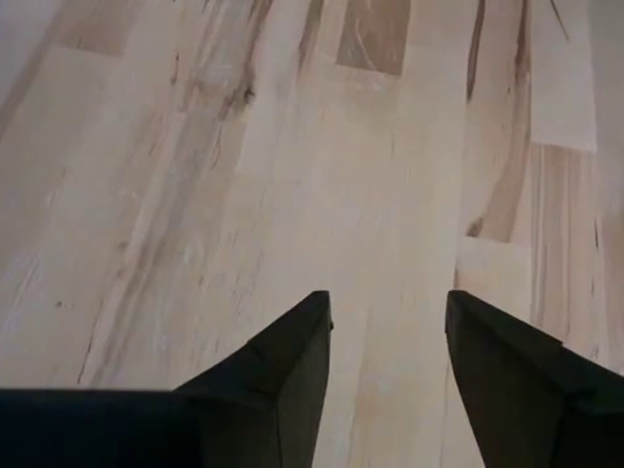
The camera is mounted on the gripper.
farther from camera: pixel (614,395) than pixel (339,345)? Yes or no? No
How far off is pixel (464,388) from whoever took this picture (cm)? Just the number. 8.7
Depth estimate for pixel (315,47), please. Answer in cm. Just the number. 27.8
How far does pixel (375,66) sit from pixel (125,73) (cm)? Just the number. 15.6
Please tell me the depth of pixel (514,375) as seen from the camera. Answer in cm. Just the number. 6.6
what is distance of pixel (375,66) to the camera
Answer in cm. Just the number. 27.4
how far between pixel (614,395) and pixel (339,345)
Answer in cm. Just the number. 16.5
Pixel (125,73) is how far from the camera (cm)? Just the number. 26.5
